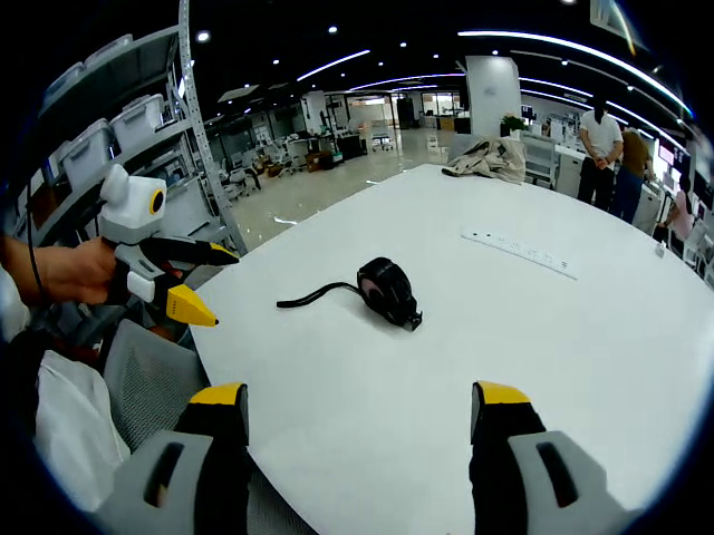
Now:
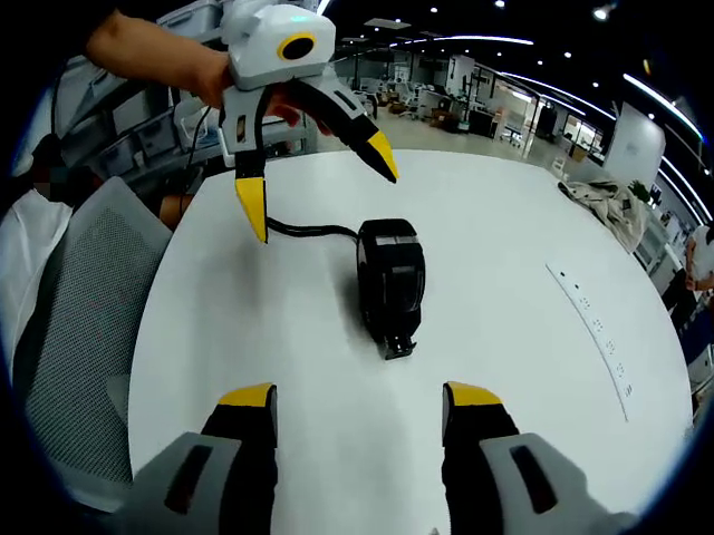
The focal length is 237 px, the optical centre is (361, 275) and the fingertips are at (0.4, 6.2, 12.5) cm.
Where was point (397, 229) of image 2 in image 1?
[381, 262]
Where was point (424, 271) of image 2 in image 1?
[406, 275]
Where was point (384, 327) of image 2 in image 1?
[402, 315]
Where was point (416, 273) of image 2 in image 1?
[402, 280]
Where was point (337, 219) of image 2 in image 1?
[322, 280]
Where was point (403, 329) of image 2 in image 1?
[411, 310]
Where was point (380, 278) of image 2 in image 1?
[390, 290]
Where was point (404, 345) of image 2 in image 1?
[416, 318]
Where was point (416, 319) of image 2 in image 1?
[414, 301]
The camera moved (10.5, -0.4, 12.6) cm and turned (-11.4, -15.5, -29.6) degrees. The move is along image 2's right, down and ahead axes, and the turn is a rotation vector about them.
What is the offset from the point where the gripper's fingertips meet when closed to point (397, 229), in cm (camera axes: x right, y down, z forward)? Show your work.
In image 1: (381, 262)
Lens distortion: small
With the camera's turn undone = (381, 262) rotated by (11.4, 15.5, 29.6) degrees = (464, 243)
Disparity in x = 464 - 397 = 67 px
Pixels from centre = 464 - 361 = 103 px
Depth = (focal length * move right - pixels from centre * move ahead) / disparity = (237 * 10.5 - 103 * 12.6) / 67 = (2488.5 - 1297.8) / 67 = 1190.7 / 67 = 17.8 cm
Right of the camera: about 2.8 cm
Down from the camera: about -3.6 cm
From the fingertips = (right, down, depth) - fingertips = (2.8, -3.6, 17.8) - (0.4, 6.2, 12.5) = (2.4, -9.8, 5.3) cm
Between the fingers? no
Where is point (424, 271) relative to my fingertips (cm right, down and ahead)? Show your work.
In image 1: (406, 275)
Lens distortion: small
With the camera's turn undone = (406, 275) rotated by (11.4, 15.5, 29.6) degrees = (482, 269)
Disparity in x = 482 - 424 = 58 px
Pixels from centre = 482 - 361 = 121 px
Depth = (focal length * move right - pixels from centre * move ahead) / disparity = (237 * 10.5 - 121 * 12.6) / 58 = (2488.5 - 1524.6) / 58 = 963.9 / 58 = 16.6 cm
Right of the camera: about 4.6 cm
Down from the camera: about -0.3 cm
From the fingertips = (right, down, depth) - fingertips = (4.6, -0.3, 16.6) - (0.4, 6.2, 12.5) = (4.2, -6.5, 4.1) cm
Between the fingers? no
